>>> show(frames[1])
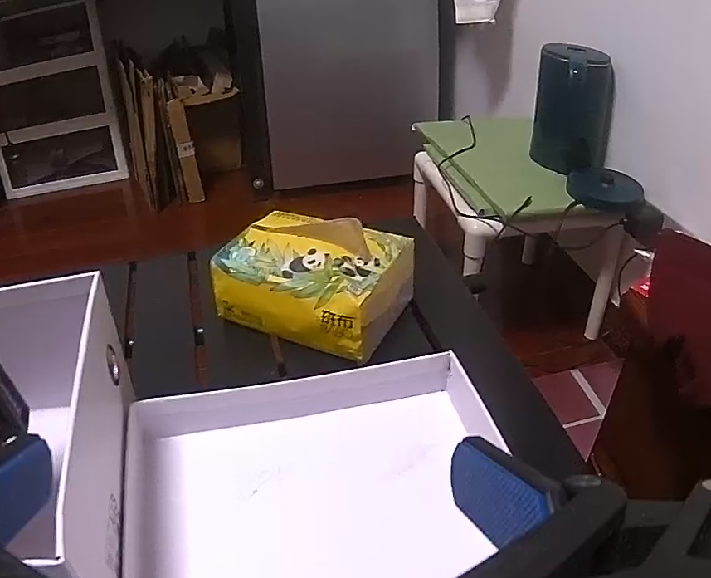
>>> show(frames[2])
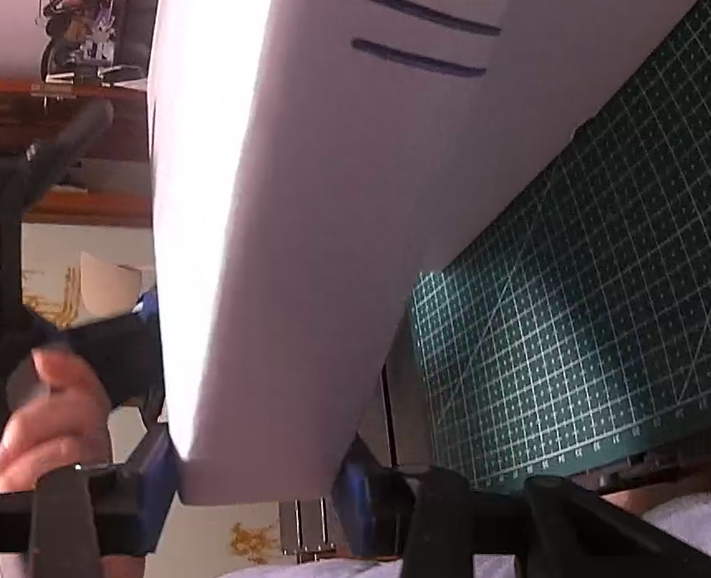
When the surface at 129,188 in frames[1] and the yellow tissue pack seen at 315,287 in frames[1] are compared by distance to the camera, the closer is the yellow tissue pack seen at 315,287 in frames[1].
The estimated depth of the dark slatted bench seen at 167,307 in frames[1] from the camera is 0.527 m.
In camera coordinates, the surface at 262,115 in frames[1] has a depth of 1.673 m.
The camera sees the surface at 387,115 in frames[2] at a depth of 0.072 m.
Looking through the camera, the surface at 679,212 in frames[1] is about 0.969 m away.
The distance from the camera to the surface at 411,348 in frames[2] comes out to 0.345 m.
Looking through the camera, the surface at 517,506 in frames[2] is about 0.088 m away.
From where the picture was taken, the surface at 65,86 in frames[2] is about 2.107 m away.
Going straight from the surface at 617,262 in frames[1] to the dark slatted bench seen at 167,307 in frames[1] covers 0.912 m.
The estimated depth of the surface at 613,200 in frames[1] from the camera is 1.004 m.
